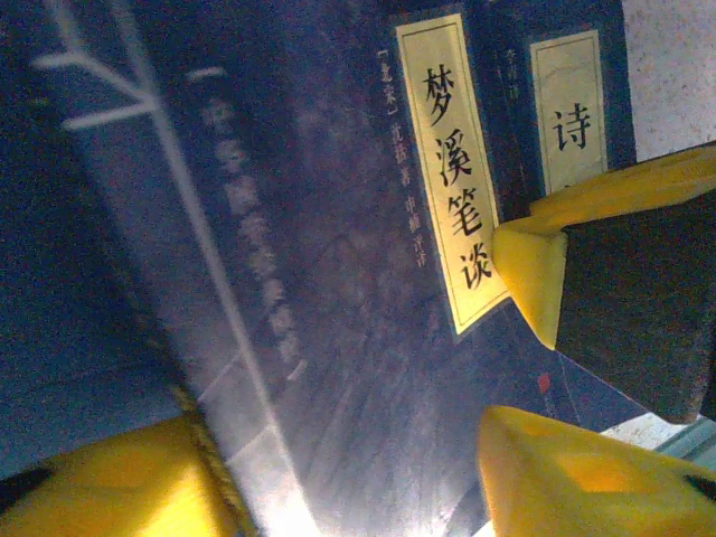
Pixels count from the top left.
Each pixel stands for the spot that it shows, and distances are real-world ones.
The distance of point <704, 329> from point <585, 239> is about 3.0 cm.
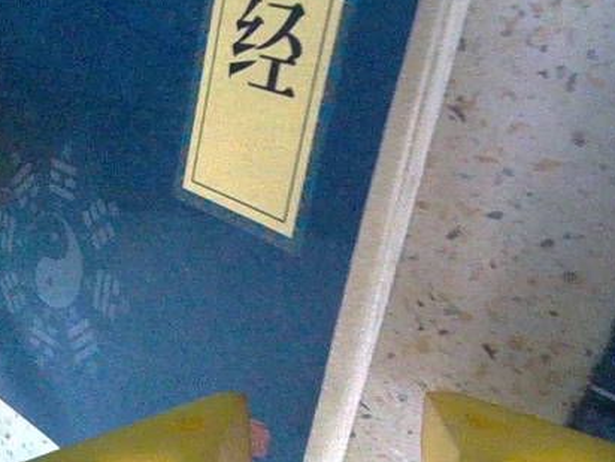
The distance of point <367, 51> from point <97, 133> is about 7.0 cm.
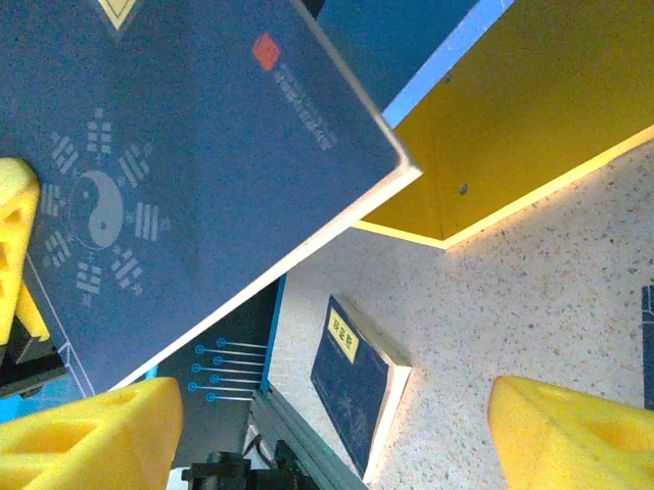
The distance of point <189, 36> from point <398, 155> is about 6.1 cm.
